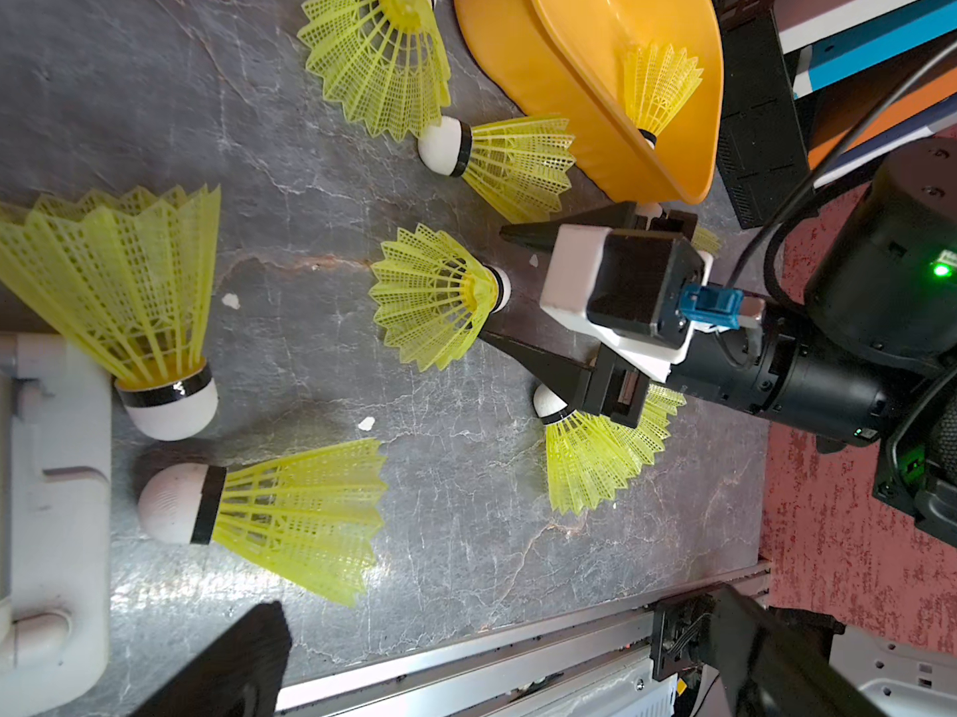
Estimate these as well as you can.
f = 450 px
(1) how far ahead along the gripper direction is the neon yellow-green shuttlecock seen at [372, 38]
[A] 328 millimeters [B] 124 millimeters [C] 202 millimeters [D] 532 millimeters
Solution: C
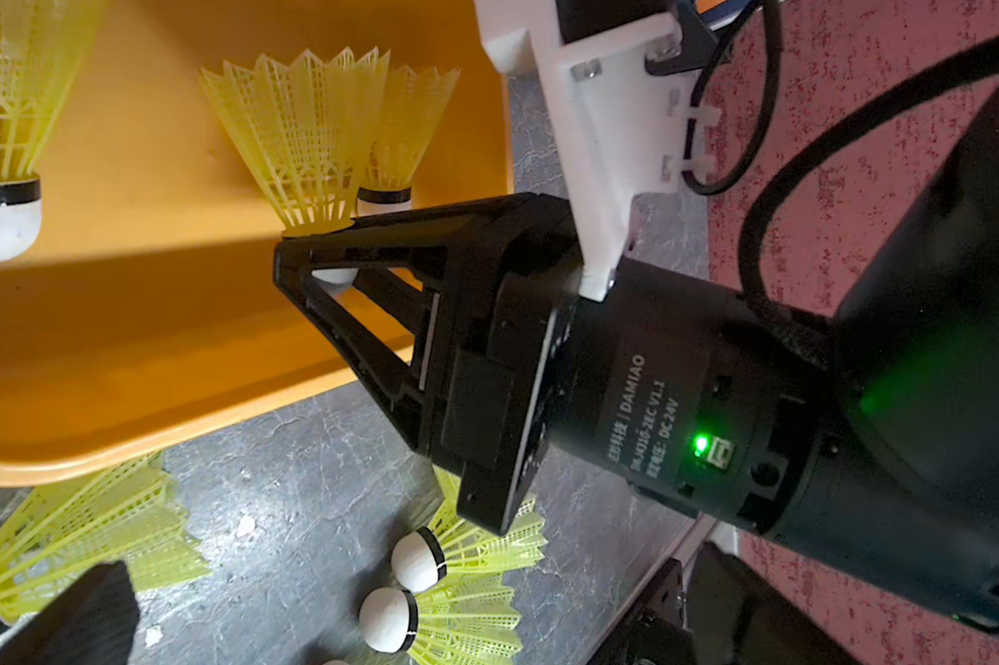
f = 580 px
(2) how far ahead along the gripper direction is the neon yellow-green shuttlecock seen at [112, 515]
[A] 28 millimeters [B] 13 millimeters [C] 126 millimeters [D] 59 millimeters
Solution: D
